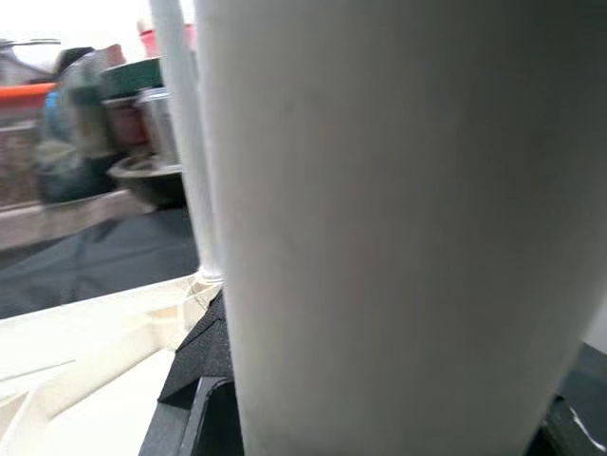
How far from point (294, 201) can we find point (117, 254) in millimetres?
436

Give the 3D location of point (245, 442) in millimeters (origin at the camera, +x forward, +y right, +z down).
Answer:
(66, -9, 38)

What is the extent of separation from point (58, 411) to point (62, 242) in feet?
0.965

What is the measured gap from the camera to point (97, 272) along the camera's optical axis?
0.393 metres

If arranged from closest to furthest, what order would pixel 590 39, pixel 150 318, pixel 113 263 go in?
pixel 590 39 → pixel 150 318 → pixel 113 263

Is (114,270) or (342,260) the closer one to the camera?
(342,260)

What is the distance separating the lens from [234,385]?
0.212 ft

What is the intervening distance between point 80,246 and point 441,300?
1.647 ft

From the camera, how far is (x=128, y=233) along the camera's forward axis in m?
0.479

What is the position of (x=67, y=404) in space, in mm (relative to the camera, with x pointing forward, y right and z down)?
(240, -145, 114)

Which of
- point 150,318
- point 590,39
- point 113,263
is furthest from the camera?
point 113,263

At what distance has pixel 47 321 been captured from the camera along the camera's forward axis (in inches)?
11.98

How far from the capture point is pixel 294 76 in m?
0.040

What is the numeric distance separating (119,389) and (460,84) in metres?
0.275

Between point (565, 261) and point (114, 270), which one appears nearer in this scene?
point (565, 261)

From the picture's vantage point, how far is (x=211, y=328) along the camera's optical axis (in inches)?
3.05

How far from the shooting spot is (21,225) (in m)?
0.543

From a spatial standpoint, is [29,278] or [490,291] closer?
[490,291]

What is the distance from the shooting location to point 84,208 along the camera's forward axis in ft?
1.898

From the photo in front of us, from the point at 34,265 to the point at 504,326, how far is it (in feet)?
1.630

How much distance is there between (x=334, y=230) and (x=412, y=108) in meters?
0.016

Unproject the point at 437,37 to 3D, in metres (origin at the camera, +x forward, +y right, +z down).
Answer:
(0.034, 0.013, -0.017)

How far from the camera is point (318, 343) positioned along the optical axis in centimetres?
5.2
